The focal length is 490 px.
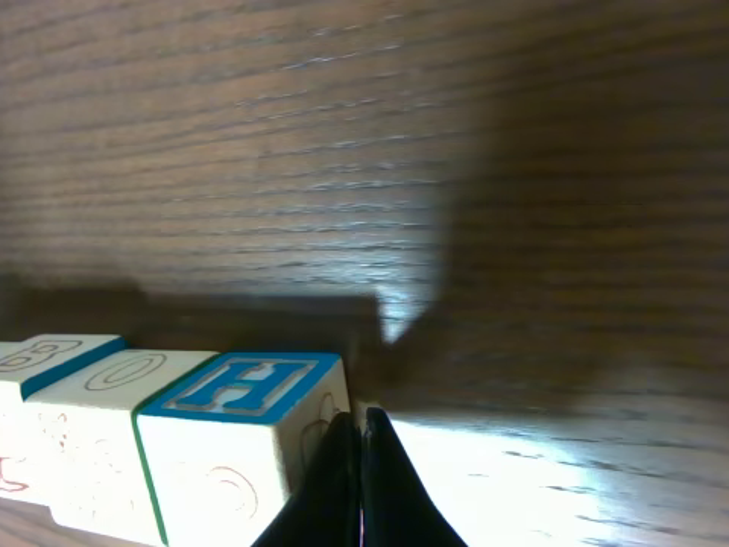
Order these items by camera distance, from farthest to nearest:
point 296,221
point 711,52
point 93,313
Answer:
point 93,313 → point 296,221 → point 711,52

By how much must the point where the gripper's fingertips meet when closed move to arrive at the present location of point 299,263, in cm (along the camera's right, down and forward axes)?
(-1.1, -3.7, 0.8)

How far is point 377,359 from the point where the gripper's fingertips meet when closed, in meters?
0.019

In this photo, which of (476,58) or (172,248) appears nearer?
(476,58)

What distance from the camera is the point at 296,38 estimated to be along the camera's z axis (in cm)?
9.2

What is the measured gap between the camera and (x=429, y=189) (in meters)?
0.091

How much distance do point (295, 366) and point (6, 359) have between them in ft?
0.235

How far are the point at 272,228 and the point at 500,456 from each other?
0.065 metres

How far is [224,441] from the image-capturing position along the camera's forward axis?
82mm

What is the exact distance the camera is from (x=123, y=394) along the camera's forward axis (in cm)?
9.5

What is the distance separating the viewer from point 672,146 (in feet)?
0.252

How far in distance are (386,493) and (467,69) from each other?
2.66 inches

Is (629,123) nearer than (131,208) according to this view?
Yes

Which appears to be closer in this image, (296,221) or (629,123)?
(629,123)

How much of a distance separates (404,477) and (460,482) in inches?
1.63

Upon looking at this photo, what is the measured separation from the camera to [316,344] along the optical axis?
106mm

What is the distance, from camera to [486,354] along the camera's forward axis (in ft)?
0.310

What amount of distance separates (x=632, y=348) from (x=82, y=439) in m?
0.102

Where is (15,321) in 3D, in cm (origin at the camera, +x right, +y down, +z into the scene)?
(-10.0, 1.4, 13.7)

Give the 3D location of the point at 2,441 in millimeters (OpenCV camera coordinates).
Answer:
(-77, 36, 101)

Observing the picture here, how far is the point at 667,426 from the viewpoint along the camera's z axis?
8.7 centimetres

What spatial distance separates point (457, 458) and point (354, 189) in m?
0.058

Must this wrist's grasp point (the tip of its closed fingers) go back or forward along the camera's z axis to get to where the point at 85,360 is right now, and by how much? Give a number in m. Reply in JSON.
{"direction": "forward", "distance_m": 0.017}

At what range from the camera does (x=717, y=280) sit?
7.9 cm

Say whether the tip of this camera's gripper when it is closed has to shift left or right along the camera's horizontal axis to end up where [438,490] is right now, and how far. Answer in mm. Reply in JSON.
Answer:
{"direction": "right", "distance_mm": 18}

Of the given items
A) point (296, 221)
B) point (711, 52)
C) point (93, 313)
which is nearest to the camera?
point (711, 52)

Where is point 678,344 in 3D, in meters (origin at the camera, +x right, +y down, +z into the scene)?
(0.052, 0.012, 0.083)
